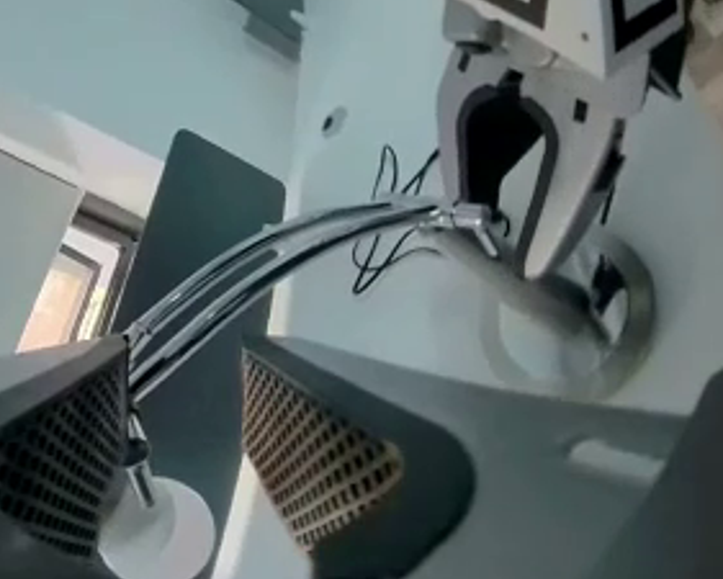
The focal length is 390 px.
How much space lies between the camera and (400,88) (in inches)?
23.70

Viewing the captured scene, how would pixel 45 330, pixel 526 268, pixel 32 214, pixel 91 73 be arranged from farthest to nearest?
pixel 45 330
pixel 32 214
pixel 91 73
pixel 526 268

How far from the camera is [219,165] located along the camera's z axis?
594mm

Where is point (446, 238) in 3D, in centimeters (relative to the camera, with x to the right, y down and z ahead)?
(4.7, -2.7, 22.6)

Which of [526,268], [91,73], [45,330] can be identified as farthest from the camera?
[45,330]

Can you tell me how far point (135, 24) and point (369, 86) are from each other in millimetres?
523

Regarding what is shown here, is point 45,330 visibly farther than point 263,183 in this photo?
Yes

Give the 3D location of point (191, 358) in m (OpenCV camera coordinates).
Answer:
(-0.219, 0.105, 0.514)

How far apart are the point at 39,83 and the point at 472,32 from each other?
668 millimetres

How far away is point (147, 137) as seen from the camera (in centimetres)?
57.5

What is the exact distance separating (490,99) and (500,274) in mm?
96

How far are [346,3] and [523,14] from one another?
2.865 feet

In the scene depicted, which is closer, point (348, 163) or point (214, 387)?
point (214, 387)

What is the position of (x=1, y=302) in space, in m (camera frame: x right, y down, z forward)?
(-0.599, 0.074, 0.503)

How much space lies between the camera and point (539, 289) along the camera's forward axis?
0.24m

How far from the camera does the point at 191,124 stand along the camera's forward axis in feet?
2.14

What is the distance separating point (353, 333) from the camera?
541mm

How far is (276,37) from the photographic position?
0.94m

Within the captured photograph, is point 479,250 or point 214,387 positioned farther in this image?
point 214,387

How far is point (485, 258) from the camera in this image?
0.775 ft

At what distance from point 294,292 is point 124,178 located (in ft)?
1.29

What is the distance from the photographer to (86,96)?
49.0 cm

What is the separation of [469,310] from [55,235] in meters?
0.70
